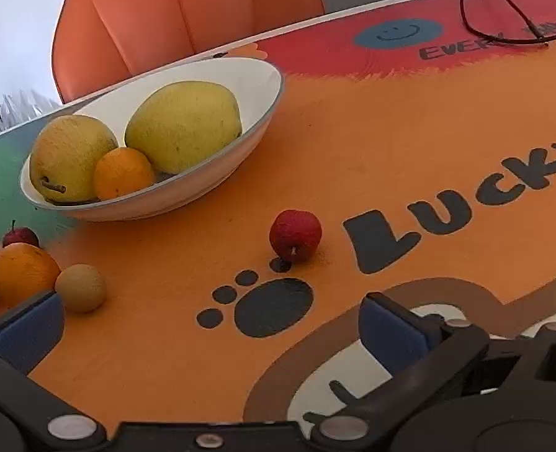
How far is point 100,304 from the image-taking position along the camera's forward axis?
235 millimetres

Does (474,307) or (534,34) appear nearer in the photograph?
(474,307)

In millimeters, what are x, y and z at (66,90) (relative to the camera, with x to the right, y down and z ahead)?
(-359, -230, 705)

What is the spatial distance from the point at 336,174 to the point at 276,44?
285 mm

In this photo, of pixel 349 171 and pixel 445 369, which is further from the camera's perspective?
pixel 349 171

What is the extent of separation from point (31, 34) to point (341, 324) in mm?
2035

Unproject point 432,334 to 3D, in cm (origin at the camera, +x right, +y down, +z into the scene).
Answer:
(3.5, 2.4, 9.7)

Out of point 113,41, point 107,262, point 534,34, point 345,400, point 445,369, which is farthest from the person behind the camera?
point 113,41

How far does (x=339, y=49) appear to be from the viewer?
43.6cm

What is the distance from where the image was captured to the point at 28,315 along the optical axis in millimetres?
103

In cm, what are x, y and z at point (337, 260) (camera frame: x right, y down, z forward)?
(2.9, 1.7, 22.2)

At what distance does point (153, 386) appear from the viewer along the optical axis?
18.7cm

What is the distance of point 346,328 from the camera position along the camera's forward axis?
0.189 metres

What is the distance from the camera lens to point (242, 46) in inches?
20.57

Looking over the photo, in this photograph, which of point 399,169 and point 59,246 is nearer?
point 399,169

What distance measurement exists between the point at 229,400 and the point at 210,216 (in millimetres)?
127

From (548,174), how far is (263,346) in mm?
177

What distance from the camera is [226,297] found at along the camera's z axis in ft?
0.722

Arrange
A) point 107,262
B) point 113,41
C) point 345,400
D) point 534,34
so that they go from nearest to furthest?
point 345,400 → point 107,262 → point 534,34 → point 113,41

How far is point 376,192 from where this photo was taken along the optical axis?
0.254m

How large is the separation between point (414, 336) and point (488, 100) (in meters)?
0.253

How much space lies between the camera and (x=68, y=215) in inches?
10.18

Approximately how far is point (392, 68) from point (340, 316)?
0.255 metres
